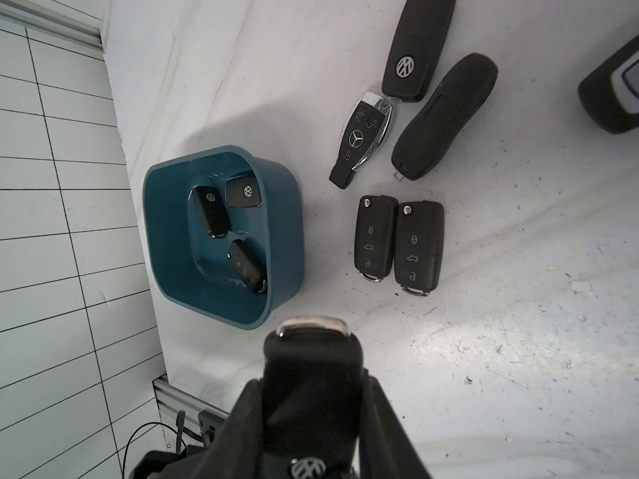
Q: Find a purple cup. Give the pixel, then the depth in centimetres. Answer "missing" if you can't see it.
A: missing
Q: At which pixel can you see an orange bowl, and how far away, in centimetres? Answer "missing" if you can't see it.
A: missing
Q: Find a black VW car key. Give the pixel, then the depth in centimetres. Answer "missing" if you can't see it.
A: 312,352, 8.0 centimetres
